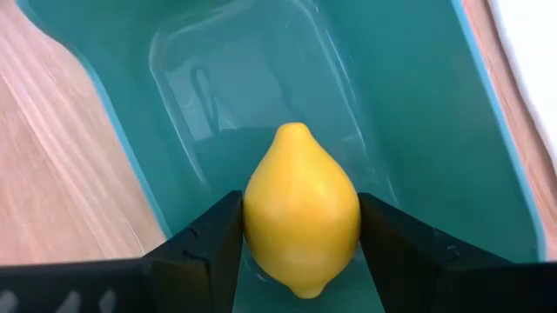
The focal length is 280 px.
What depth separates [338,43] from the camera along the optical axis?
12.8cm

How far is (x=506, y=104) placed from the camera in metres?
0.146

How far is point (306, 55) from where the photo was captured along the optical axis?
0.423ft

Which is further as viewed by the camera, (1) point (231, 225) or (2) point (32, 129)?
(2) point (32, 129)

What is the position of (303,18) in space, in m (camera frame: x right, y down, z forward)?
(0.010, -0.064, 0.128)

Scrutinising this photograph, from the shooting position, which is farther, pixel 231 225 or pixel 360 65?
pixel 360 65

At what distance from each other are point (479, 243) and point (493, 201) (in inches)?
0.75

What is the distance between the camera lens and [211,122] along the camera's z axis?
0.125 m

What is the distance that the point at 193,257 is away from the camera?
0.199 feet

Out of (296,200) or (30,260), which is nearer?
(296,200)

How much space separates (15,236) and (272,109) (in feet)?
0.395

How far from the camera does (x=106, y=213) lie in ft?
0.395

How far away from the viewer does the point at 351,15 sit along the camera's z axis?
0.115 metres

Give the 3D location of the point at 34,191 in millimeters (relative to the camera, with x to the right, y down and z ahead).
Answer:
(-103, 14, 117)

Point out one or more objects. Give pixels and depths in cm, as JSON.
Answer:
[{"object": "yellow lemon", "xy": [301, 209], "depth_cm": 8.9}, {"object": "teal tupperware", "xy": [409, 113], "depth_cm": 11.0}]

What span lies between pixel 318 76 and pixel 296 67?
11 millimetres

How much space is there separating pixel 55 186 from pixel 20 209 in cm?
1.6

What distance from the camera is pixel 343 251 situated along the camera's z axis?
0.303 feet
